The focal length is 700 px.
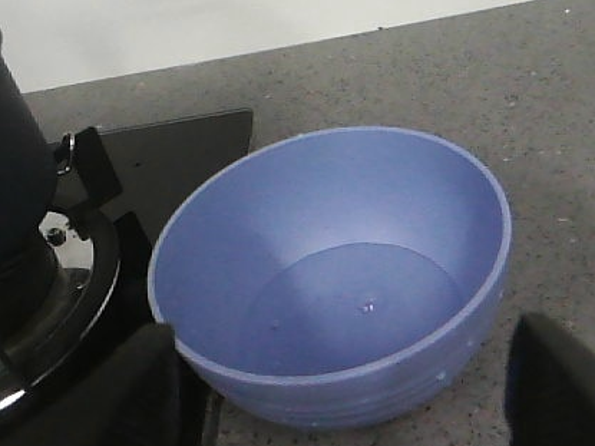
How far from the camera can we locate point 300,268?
1.198 feet

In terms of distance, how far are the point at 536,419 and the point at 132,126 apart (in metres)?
0.467

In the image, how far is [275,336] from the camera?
33.7cm

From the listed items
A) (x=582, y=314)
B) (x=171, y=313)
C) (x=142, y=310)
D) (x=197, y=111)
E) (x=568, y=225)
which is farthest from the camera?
(x=197, y=111)

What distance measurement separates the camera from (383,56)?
0.540 meters

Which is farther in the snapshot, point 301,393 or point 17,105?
point 17,105

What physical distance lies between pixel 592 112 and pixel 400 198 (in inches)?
6.63

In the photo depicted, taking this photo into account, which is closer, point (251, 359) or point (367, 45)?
point (251, 359)

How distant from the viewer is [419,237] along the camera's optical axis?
0.343m

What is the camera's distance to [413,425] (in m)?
0.296

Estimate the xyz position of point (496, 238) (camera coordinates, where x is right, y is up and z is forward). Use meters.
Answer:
(0.080, -0.006, 0.278)

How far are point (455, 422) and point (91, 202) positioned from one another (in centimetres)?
25.5

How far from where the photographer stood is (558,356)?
0.314ft

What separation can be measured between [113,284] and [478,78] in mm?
282

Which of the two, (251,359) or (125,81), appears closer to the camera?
(251,359)

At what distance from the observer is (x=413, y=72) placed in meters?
0.512

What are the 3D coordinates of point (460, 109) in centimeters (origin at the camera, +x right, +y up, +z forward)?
(11.0, 7.6, 46.4)

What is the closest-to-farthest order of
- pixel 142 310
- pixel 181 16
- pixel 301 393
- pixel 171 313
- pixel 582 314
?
pixel 301 393, pixel 171 313, pixel 582 314, pixel 142 310, pixel 181 16

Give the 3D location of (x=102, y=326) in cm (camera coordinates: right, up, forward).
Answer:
(-10.0, -5.3, 37.7)

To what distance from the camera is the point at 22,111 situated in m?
0.334

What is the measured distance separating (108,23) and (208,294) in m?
0.346

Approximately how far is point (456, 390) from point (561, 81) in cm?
25.7

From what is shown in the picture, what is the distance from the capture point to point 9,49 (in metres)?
0.600
